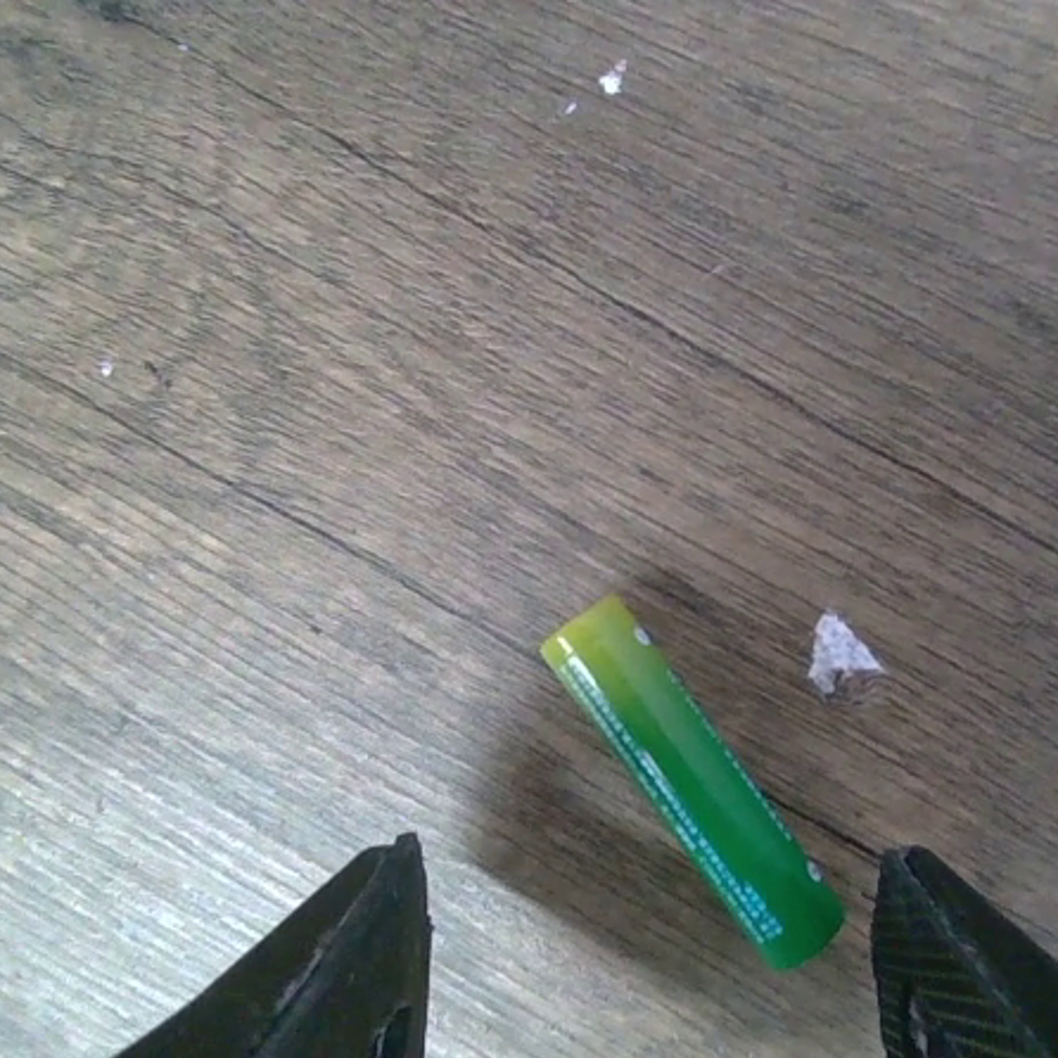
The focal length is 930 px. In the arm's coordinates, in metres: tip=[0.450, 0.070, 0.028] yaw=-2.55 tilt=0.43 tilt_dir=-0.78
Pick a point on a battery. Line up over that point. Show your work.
Battery: at (693, 786)
Going straight down, the gripper lands at: (690, 869)
Error right in the image ≈ 0.002 m
Error up in the image ≈ 0.012 m
Image right, in the arm's axes = (cos(yaw), sin(yaw)) = (cos(-2.55), sin(-2.55)) = (-0.830, -0.558)
Image up, in the arm's axes = (-sin(yaw), cos(yaw)) = (0.558, -0.830)
Move = error right * image right + error up * image up = 0.002 * (-0.830, -0.558) + 0.012 * (0.558, -0.830) = (0.005, -0.011) m
Goal = tip + move = (0.450, 0.070) + (0.005, -0.011) = (0.455, 0.059) m
Distance to move = sqrt(0.005^2 + (-0.011)^2) = 0.012 m
Lined up already (within 0.02 m)? 0.012 < 0.02, so yes
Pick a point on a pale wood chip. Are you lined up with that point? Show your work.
Pale wood chip: at (836, 658)
Going straight down, the gripper lands at: (690, 869)
Error right in the image ≈ 0.016 m
Error up in the image ≈ 0.024 m
Image right, in the arm's axes = (cos(yaw), sin(yaw)) = (cos(-2.55), sin(-2.55)) = (-0.830, -0.558)
Image up, in the arm's axes = (-sin(yaw), cos(yaw)) = (0.558, -0.830)
Move = error right * image right + error up * image up = 0.016 * (-0.830, -0.558) + 0.024 * (0.558, -0.830) = (0.000, -0.029) m
Goal = tip + move = (0.450, 0.070) + (0.000, -0.029) = (0.450, 0.041) m
Distance to move = sqrt(0.000^2 + (-0.029)^2) = 0.029 m
Lined up (within 0.02 m)? 0.029 >= 0.02, so no
